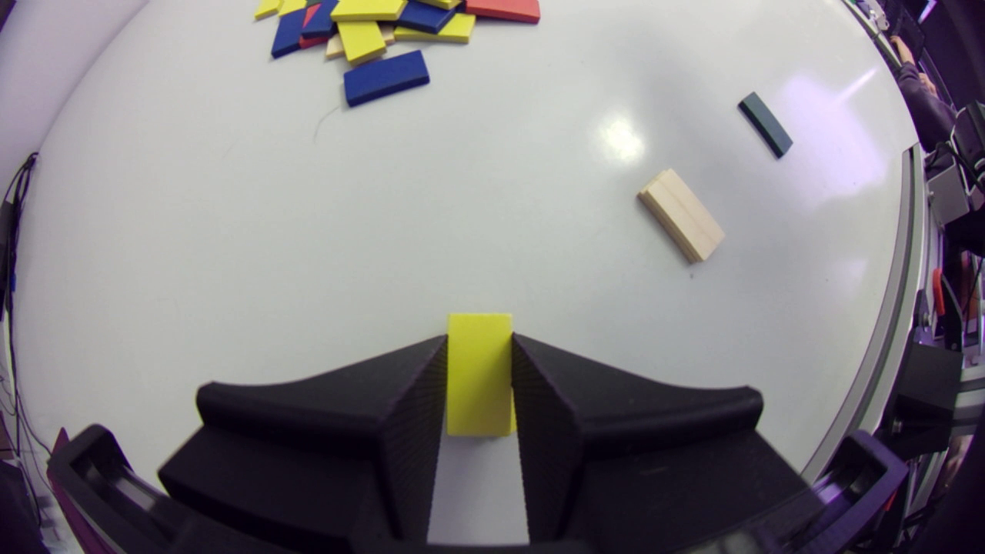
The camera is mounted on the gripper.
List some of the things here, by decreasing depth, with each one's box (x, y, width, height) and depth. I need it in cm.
- blue block: [271, 9, 35, 49]; 16.6 cm
- blue block: [300, 0, 37, 39]; 15.8 cm
- blue block: [396, 0, 60, 34]; 15.5 cm
- blue block: [344, 50, 85, 57]; 15.2 cm
- light wooden block: [638, 169, 87, 94]; 12.8 cm

